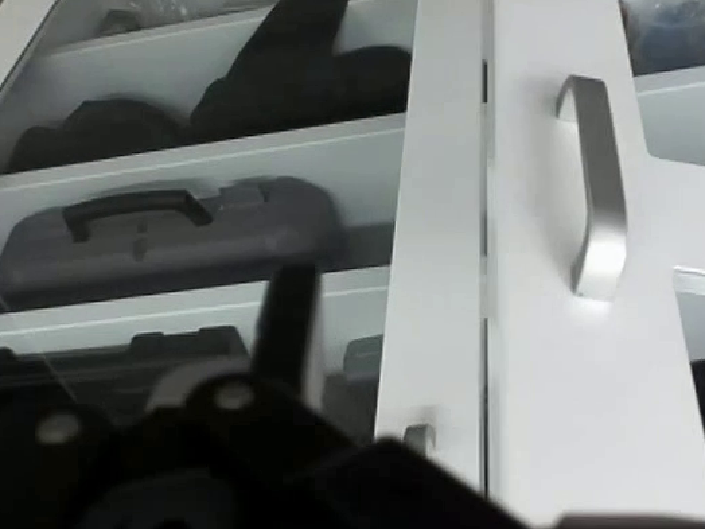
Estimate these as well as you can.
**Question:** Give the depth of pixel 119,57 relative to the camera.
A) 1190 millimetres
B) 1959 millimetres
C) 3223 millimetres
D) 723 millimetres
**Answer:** A) 1190 millimetres

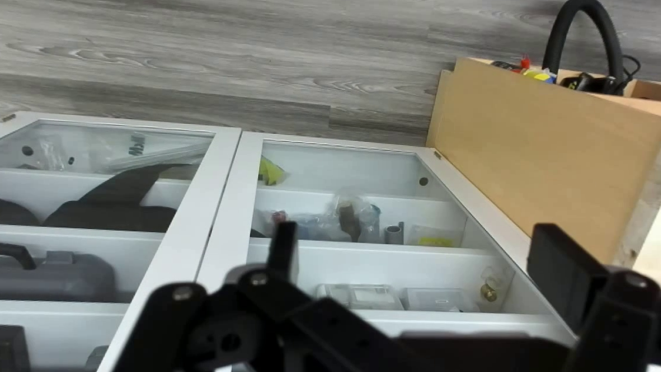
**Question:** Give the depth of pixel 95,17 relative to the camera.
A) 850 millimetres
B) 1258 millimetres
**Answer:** B) 1258 millimetres

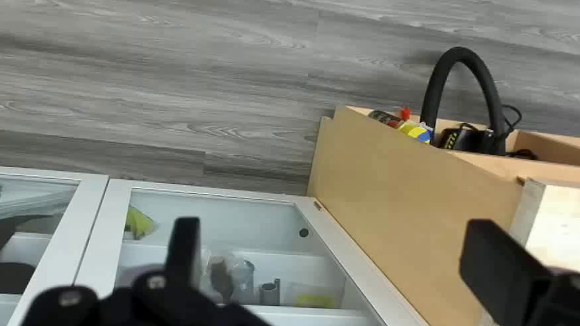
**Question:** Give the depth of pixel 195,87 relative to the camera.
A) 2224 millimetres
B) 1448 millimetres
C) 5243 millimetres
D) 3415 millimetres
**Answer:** B) 1448 millimetres

